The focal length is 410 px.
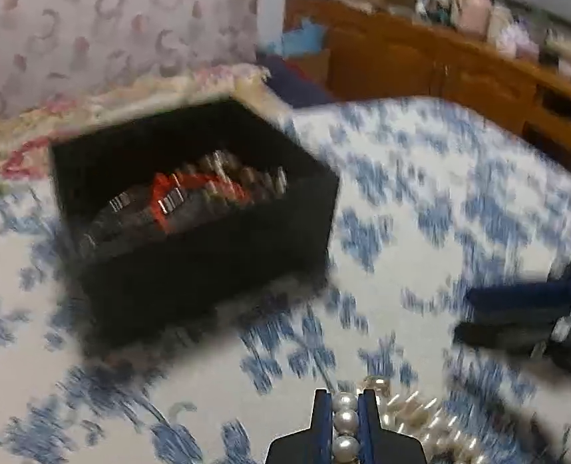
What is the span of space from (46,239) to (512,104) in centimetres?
138.3

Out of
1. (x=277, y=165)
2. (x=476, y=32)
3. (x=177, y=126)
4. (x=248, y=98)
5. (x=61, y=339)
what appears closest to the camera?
(x=61, y=339)

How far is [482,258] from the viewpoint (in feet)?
0.794

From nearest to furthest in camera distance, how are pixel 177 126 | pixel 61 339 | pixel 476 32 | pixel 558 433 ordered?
1. pixel 558 433
2. pixel 61 339
3. pixel 177 126
4. pixel 476 32

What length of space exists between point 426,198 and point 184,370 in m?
0.210

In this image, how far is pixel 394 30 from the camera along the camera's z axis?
153.6 centimetres

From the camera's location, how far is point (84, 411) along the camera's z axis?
0.151 meters

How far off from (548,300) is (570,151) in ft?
4.064

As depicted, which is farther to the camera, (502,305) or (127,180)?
(127,180)

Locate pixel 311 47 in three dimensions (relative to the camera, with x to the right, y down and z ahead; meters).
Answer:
(0.095, -0.898, 1.845)

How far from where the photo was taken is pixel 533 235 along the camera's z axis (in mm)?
268

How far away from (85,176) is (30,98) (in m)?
1.910

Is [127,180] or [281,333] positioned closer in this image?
[281,333]

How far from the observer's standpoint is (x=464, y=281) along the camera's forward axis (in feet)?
0.734

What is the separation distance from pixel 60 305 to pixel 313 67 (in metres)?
1.860

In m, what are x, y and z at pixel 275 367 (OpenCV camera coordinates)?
(-0.005, 0.059, 0.175)

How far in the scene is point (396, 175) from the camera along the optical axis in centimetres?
31.3

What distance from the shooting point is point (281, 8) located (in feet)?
6.914

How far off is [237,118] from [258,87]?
1.084 m

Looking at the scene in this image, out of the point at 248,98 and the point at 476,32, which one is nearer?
the point at 248,98

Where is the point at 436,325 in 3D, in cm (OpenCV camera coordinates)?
(7.7, 4.7, 19.7)

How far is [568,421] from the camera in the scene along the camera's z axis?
0.150 meters

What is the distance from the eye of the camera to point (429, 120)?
1.362 feet
